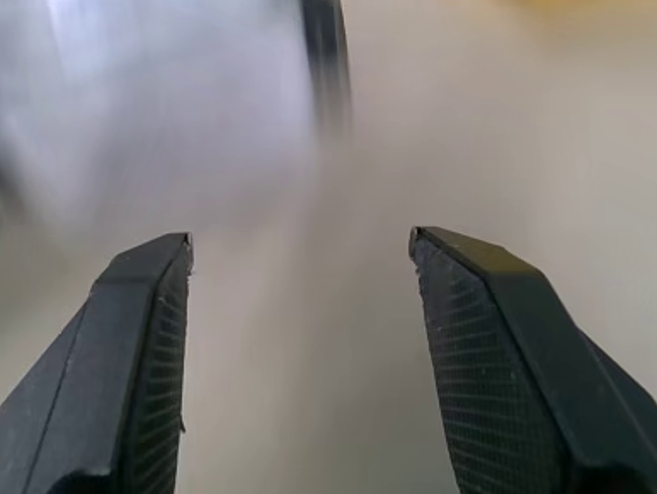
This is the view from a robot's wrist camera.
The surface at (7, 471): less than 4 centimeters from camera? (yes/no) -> no
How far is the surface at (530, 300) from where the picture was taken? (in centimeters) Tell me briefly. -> Close to 7.5 centimeters.
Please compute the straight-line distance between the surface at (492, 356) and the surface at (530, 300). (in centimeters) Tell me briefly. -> Approximately 0.7 centimeters.
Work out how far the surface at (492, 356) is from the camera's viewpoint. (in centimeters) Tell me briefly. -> It's roughly 7.3 centimeters from the lens.
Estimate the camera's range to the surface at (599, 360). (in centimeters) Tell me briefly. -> 6.9 centimeters or so.
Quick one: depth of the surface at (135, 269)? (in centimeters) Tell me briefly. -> Depth: 7.8 centimeters.
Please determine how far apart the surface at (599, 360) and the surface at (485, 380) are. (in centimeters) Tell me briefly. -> My estimate is 1.2 centimeters.
